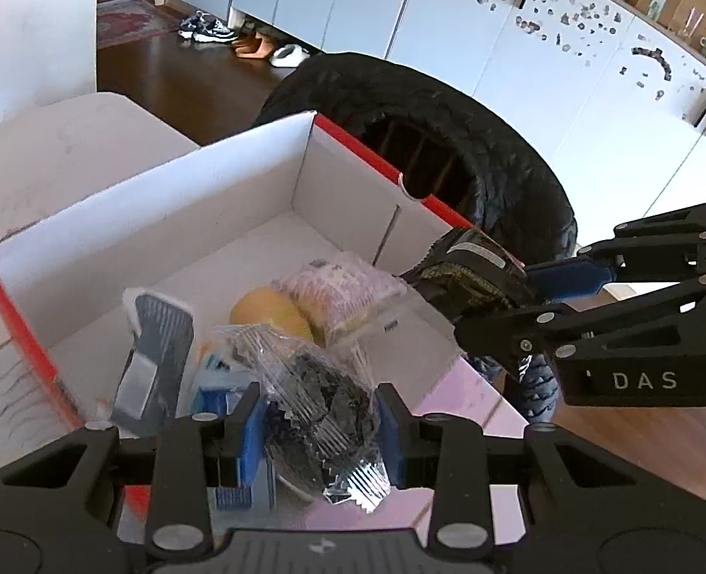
How far into the scene is the point at (333, 456), counting from the camera? Reply in plain English.
The depth is 13 cm.
Measure the straight-line distance from the point at (683, 117) to the point at (438, 139). Reply in plain English.
My estimate is 131 cm.
How far from the camera would you say the point at (438, 139) is? Reply in plain English.
Estimated at 62 cm.
Give me the depth of the point at (334, 44). Reply in plain English.
I'd say 205 cm.
depth of the point at (683, 117)
Reply in plain English.
Looks like 132 cm.
From the point at (314, 19), how far is the point at (334, 44)? Reply in plain English.
I'd say 17 cm.
Which is more close to camera, the point at (606, 227) or the point at (25, 155)? Reply in plain English.
The point at (25, 155), it seems.
